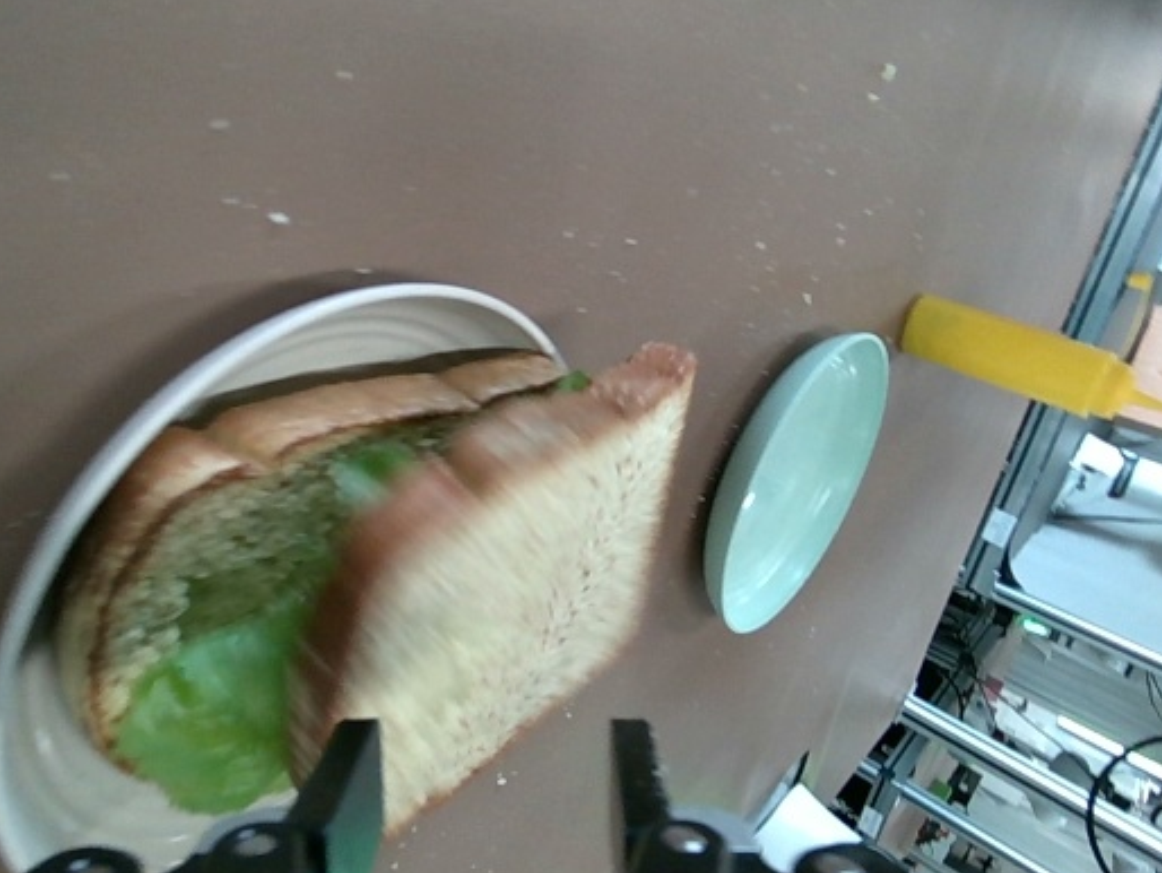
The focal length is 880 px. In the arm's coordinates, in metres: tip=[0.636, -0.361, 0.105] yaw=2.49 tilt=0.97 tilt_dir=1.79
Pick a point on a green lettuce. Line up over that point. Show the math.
Green lettuce: pixel (206, 697)
Where the gripper would land: (266, 580)
Offset right in the picture ≈ -0.022 m
Offset up in the picture ≈ -0.022 m
Picture right, in the arm's axes = (cos(yaw), sin(yaw)) = (cos(2.49), sin(2.49)) = (-0.795, 0.606)
Picture up, in the arm's axes = (-sin(yaw), cos(yaw)) = (-0.606, -0.795)
Move = offset right * picture right + offset up * picture up = -0.022 * (-0.795, 0.606) + (-0.022) * (-0.606, -0.795) = (0.031, 0.004) m
New position = tip + move = (0.636, -0.361) + (0.031, 0.004) = (0.667, -0.357) m
Distance to move = sqrt(0.031^2 + 0.004^2) = 0.031 m
Lined up before the move (within 0.02 m)? 0.031 >= 0.02, so no
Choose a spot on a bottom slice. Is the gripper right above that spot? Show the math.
Bottom slice: pixel (193, 528)
Where the gripper would land: (266, 580)
Offset right in the picture ≈ -0.009 m
Offset up in the picture ≈ 0.020 m
Picture right, in the arm's axes = (cos(yaw), sin(yaw)) = (cos(2.49), sin(2.49)) = (-0.795, 0.606)
Picture up, in the arm's axes = (-sin(yaw), cos(yaw)) = (-0.606, -0.795)
Move = offset right * picture right + offset up * picture up = -0.009 * (-0.795, 0.606) + 0.020 * (-0.606, -0.795) = (-0.005, -0.021) m
New position = tip + move = (0.636, -0.361) + (-0.005, -0.021) = (0.631, -0.382) m
Distance to move = sqrt((-0.005)^2 + (-0.021)^2) = 0.022 m
Lined up (within 0.02 m)? 0.022 >= 0.02, so no
